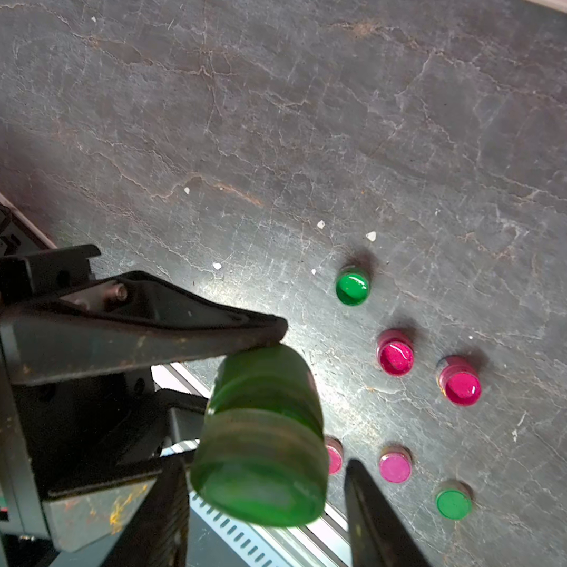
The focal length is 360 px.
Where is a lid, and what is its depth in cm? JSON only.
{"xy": [261, 465], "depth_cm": 8.2}
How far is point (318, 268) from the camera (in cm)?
35.2
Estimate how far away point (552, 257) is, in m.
0.303
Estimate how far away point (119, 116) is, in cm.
37.6
